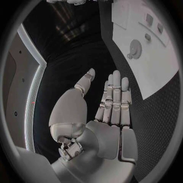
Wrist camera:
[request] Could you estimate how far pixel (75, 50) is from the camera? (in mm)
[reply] About 1261 mm
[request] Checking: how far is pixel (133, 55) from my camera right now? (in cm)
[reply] About 14.5 cm
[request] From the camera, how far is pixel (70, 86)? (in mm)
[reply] About 921 mm
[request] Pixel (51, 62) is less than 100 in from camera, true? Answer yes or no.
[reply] Yes
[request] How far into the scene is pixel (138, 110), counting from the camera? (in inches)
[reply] About 7.5 in
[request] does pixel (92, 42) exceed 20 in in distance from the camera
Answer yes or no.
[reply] Yes
